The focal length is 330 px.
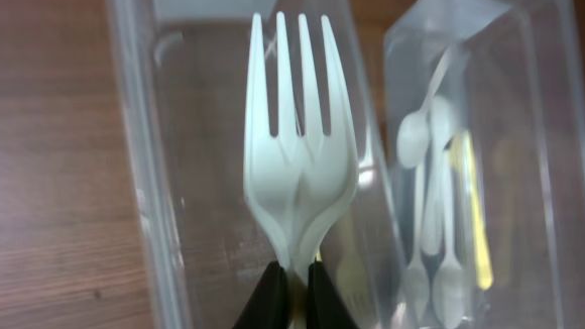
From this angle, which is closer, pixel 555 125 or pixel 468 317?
pixel 468 317

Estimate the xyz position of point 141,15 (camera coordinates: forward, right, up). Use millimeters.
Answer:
(258, -119, 118)

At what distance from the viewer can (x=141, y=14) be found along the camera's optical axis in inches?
10.17

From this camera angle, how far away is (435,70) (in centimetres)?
34.4

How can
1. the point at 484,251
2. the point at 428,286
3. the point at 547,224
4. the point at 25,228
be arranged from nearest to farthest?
the point at 25,228 → the point at 428,286 → the point at 484,251 → the point at 547,224

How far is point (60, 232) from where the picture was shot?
222mm

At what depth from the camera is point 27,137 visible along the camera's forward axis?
224mm

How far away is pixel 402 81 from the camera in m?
0.329

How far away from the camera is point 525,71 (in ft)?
1.283

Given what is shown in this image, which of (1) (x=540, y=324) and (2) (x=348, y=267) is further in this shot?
(1) (x=540, y=324)

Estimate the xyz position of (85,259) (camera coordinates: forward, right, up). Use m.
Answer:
(0.224, -0.141, -0.065)

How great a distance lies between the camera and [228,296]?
0.818 ft

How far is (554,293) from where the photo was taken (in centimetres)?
35.4

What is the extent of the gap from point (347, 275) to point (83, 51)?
0.272 meters

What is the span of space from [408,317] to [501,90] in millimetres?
276

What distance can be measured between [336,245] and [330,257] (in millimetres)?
12

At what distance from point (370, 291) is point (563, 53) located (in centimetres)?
40.9

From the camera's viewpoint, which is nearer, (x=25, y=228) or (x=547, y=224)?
(x=25, y=228)

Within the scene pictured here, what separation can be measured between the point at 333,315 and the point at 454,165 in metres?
0.316

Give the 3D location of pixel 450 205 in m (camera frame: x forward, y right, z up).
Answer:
(0.326, 0.159, -0.041)

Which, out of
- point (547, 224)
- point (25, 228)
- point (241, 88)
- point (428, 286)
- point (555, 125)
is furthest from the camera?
point (555, 125)

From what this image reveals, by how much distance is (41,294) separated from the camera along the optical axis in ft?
0.703

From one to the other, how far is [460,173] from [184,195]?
0.271 metres
